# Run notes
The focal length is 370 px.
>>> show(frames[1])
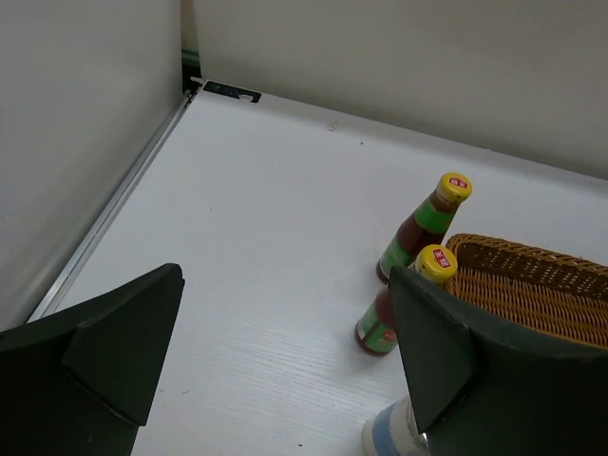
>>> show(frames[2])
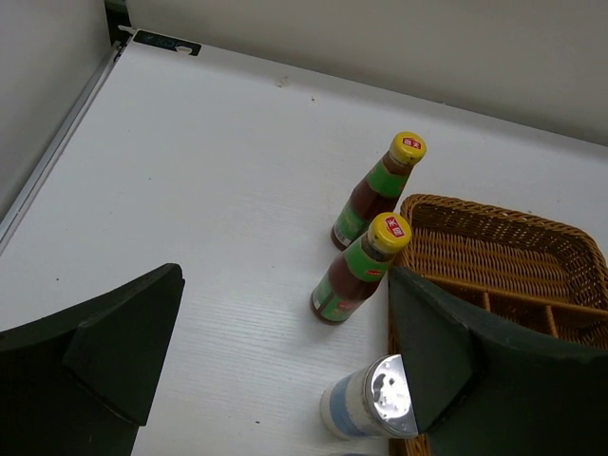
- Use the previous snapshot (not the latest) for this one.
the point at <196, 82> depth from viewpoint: 74.2 cm
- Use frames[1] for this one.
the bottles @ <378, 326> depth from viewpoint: 40.5 cm
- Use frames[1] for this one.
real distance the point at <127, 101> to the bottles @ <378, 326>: 48.4 cm
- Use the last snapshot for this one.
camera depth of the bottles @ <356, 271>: 34.0 cm
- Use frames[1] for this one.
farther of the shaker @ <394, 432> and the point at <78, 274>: The point at <78, 274>
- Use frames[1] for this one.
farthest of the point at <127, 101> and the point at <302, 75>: The point at <302, 75>
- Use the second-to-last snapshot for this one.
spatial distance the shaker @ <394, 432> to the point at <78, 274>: 41.0 cm
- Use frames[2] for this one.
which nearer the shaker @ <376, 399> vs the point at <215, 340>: The shaker @ <376, 399>
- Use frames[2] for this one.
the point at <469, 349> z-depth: 7.8 cm
